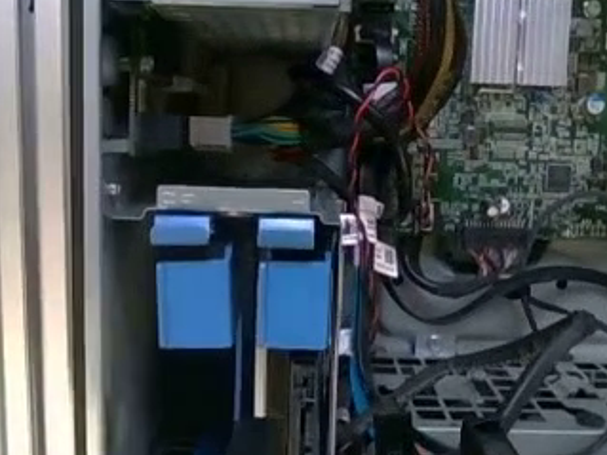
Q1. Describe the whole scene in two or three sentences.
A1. The photo looks down into an open computer case. Two bright blue plastic parts sit side by side below a metal bracket, with a bundle of cables running beside them. A green circuit board with a silver finned heatsink is at the upper right, above a perforated metal panel.

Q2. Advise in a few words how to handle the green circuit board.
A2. Power off, ground yourself, avoid touching components.

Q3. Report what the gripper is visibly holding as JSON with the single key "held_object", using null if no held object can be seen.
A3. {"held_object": null}

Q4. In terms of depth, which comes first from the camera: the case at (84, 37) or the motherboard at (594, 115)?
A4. case

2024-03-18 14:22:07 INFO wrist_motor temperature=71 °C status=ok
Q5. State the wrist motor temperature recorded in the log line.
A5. The recorded wrist motor temperature is 71 °C.

